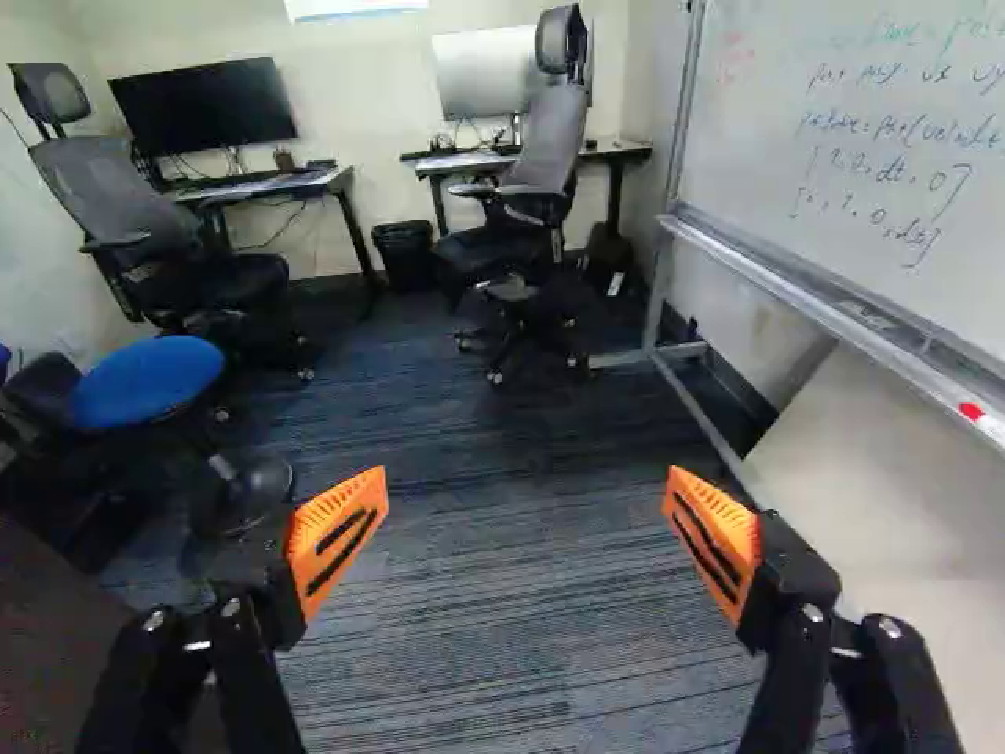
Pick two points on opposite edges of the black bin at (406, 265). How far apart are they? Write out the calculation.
Actual size ≈ 42.2 cm
Edge pixels: (401, 222), (409, 290)
Apparent size = √((409 - 401)² + (290 - 222)²) = 68 px
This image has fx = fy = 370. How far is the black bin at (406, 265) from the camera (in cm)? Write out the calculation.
Depth = focal length · actual size / apparent size = 370 · 42.2 / 68 = 229.6 cm
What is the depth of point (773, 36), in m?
0.753
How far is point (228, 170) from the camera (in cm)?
216.9
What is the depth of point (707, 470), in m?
1.235
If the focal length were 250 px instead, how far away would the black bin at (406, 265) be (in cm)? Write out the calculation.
Depth = focal length · actual size / apparent size = 250 · 42.2 / 68 = 155.1 cm
